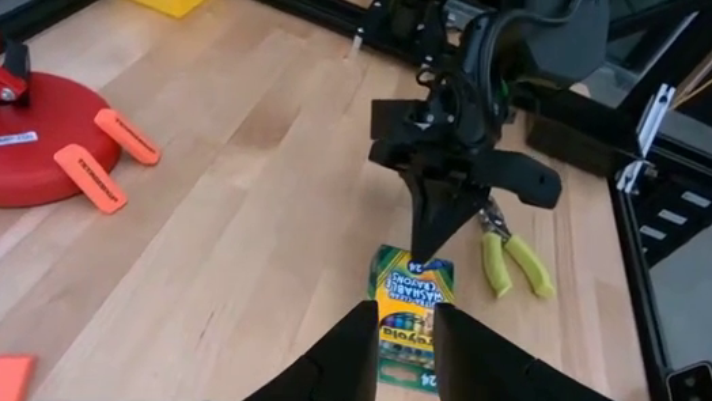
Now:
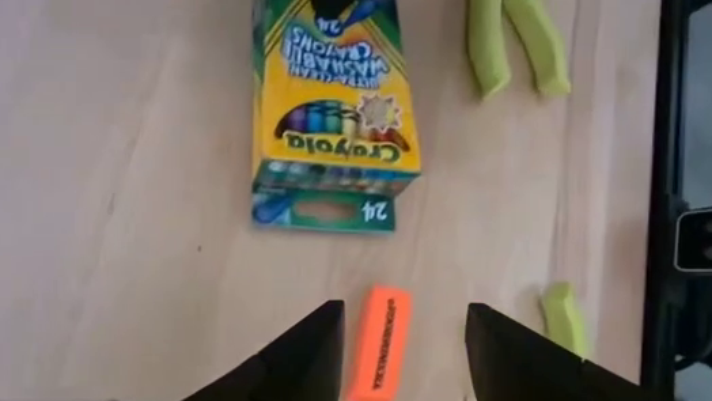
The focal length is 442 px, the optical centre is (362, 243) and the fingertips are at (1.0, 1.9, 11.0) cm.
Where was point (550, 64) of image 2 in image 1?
[539, 277]
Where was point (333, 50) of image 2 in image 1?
[415, 283]
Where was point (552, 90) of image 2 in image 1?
[544, 292]
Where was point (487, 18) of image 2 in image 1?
[493, 252]
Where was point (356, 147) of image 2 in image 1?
[420, 338]
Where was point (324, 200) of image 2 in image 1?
[399, 367]
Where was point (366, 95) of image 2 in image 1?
[429, 311]
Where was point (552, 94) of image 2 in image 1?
[545, 295]
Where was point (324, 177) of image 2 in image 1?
[400, 352]
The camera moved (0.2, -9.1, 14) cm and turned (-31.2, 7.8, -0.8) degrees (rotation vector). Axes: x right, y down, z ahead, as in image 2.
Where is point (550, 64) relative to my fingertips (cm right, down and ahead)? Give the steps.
Same point in image 1: (539, 277)
Lens distortion: small
Without the rotation = (539, 277) rotated by (31.2, -7.8, 0.8) degrees = (488, 26)
Shift in x = 488 - 550 = -62 px
Pixels from centre = 488 - 362 = 126 px
Depth = (focal length * move right - pixels from centre * move ahead) / shift = (442 * 0.2 - 126 * 14) / (-62) = (88.4 - 1764) / (-62) = -1675.6 / (-62) = 27.0 cm
Right of the camera ~ 11.6 cm
Down from the camera ~ -11.0 cm
From the fingertips = (right, down, depth) - fingertips = (11.6, -11.0, 27.0) - (1.0, 1.9, 11.0) = (10.6, -12.9, 16.0) cm
Between the fingers? no
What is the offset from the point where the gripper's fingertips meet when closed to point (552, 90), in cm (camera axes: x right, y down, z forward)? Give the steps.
Same point in image 1: (544, 292)
Lens distortion: small
Without the rotation = (544, 292) rotated by (31.2, -7.8, 0.8) degrees = (490, 44)
Shift in x = 490 - 552 = -62 px
Pixels from centre = 490 - 362 = 128 px
Depth = (focal length * move right - pixels from centre * move ahead) / shift = (442 * 0.2 - 128 * 14) / (-62) = (88.4 - 1792) / (-62) = -1703.6 / (-62) = 27.5 cm
Right of the camera ~ 11.9 cm
Down from the camera ~ -9.6 cm
From the fingertips = (right, down, depth) - fingertips = (11.9, -9.6, 27.5) - (1.0, 1.9, 11.0) = (10.9, -11.5, 16.5) cm
Between the fingers? no
